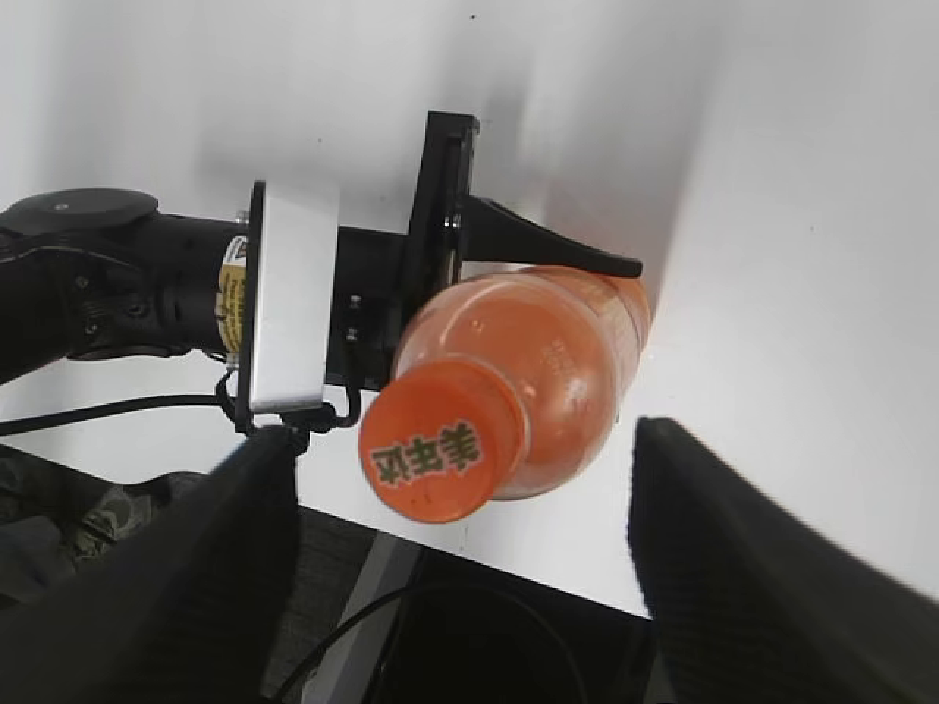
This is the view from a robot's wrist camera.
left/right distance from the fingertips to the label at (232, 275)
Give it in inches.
Left by 3 in
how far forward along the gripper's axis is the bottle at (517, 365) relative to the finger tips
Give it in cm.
4 cm
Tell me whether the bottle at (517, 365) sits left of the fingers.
No
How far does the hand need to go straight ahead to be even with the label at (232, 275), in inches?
7 in
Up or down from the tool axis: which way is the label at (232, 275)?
Down
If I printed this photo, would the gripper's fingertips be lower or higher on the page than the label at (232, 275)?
Lower
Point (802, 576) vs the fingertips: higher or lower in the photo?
Lower
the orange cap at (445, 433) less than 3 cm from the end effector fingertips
Yes
